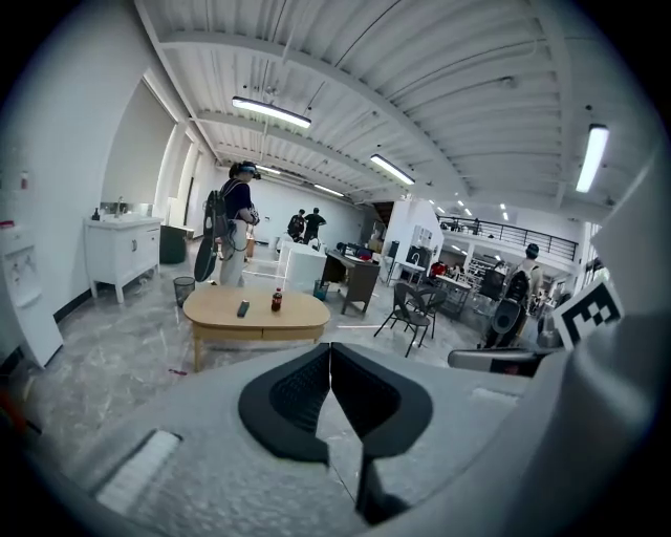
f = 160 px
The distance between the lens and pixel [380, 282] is four hundred fifty-nine centimetres.
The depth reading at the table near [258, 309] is ninety-six centimetres.
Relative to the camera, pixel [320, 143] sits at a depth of two hundred ninety-five centimetres.
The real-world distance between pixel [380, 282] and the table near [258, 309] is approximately four hundred ten centimetres.
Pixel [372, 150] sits two hundred seventy-seven centimetres from the camera.
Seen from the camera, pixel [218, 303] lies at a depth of eighty-eight centimetres.
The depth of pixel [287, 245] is three hundred thirty-seven centimetres.
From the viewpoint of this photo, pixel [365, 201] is five hundred twenty-five centimetres away.
